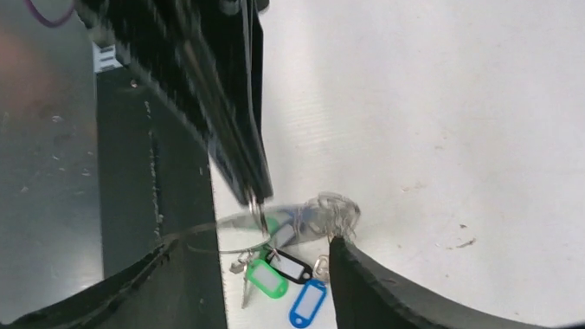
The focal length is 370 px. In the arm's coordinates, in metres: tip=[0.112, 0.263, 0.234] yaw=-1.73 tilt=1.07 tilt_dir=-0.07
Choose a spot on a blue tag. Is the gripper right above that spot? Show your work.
Blue tag: pixel (312, 295)
Spot straight below the gripper: (294, 261)
Offset right in the image ≈ 0.016 m
Offset up in the image ≈ -0.032 m
Image right, in the arm's axes = (cos(yaw), sin(yaw)) = (cos(-1.73), sin(-1.73)) = (-0.159, -0.987)
Image up, in the arm's axes = (-sin(yaw), cos(yaw)) = (0.987, -0.159)
Move = offset right * image right + offset up * image up = 0.016 * (-0.159, -0.987) + (-0.032) * (0.987, -0.159) = (-0.034, -0.011) m
Goal = tip + move = (0.112, 0.263) + (-0.034, -0.011) = (0.078, 0.252) m
Distance to move = sqrt((-0.034)^2 + (-0.011)^2) = 0.036 m
Lined up (within 0.02 m)? 0.036 >= 0.02, so no
